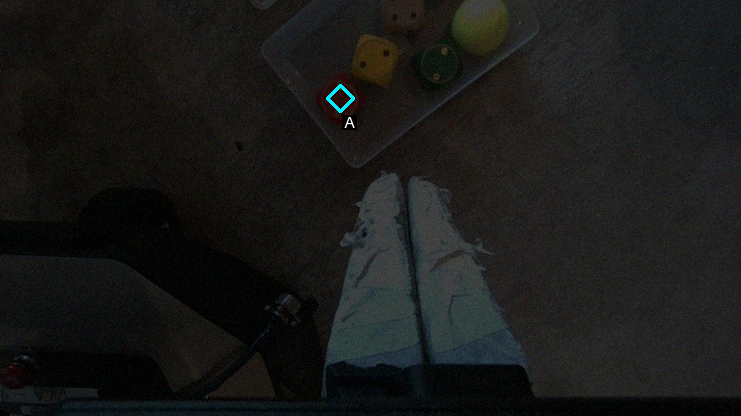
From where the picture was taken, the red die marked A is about 0.457 m away.
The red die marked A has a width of 0.051 m.
